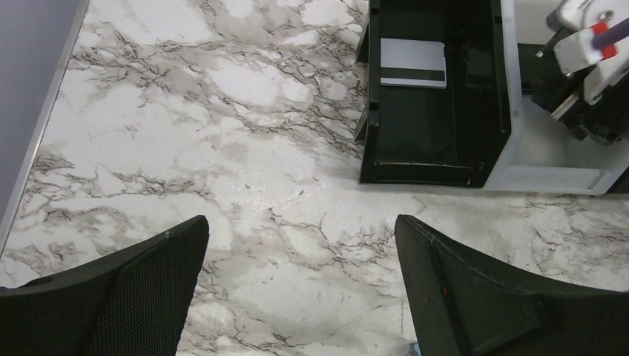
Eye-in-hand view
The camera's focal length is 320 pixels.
(1) Next, the distance between the point at (x=300, y=313) and the tray at pixel (x=438, y=175). [m]
Solution: 0.185
(2) Next, the distance between the grey card at pixel (x=413, y=63) and the table at pixel (x=222, y=111). [m]
Solution: 0.213
(3) Next, the distance between the point at (x=165, y=92) and the point at (x=41, y=211). [m]
Solution: 0.169
(4) Next, the distance between the point at (x=455, y=339) and the point at (x=117, y=124). [m]
Solution: 0.365
(5) Next, the distance between the point at (x=479, y=339) and the point at (x=73, y=280). [m]
Solution: 0.096
